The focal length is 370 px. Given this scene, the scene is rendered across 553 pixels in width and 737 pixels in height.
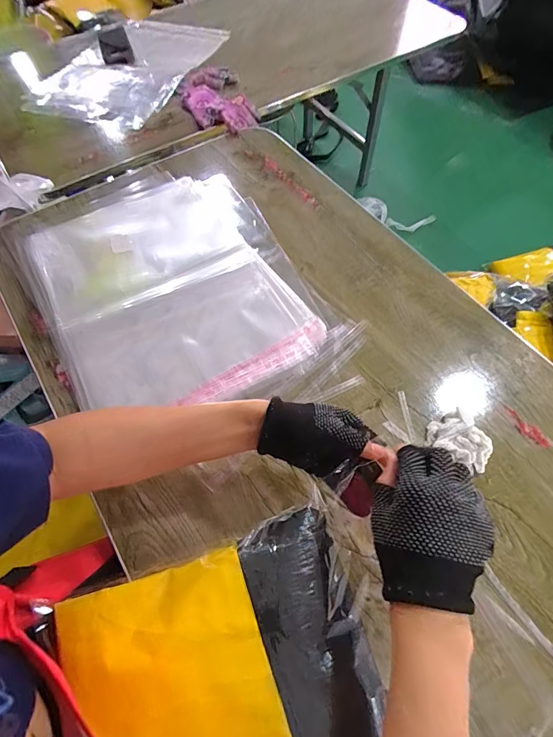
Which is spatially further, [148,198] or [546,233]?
[546,233]

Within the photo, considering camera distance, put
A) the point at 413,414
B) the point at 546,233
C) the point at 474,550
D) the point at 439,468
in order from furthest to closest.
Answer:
the point at 546,233, the point at 413,414, the point at 439,468, the point at 474,550

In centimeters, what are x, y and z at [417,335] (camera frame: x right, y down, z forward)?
(20.9, -4.8, 54.5)

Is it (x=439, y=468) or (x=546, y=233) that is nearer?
(x=439, y=468)

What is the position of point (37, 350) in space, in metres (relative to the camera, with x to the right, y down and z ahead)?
(-0.351, -0.026, 0.543)

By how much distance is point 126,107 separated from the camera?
882 mm

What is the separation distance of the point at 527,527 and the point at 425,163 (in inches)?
52.17

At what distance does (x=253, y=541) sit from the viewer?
0.35 metres

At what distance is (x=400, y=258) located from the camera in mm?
619

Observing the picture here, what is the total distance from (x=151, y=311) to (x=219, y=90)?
2.090 ft

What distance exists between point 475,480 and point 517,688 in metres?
0.19

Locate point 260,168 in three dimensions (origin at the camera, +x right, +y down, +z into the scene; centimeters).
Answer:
(-3.1, -39.8, 73.3)

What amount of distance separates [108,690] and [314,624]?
178 mm

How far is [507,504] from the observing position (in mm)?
430

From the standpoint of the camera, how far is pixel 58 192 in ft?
2.42

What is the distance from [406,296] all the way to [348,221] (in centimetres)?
18.3

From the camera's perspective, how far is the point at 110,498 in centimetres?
44.2

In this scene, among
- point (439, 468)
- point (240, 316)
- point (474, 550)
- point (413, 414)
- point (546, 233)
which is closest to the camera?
point (474, 550)

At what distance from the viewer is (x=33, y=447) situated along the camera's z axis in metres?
0.31

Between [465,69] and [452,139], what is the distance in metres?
0.41

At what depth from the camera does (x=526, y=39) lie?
142.7 centimetres

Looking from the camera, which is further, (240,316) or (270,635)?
(240,316)

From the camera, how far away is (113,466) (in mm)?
354
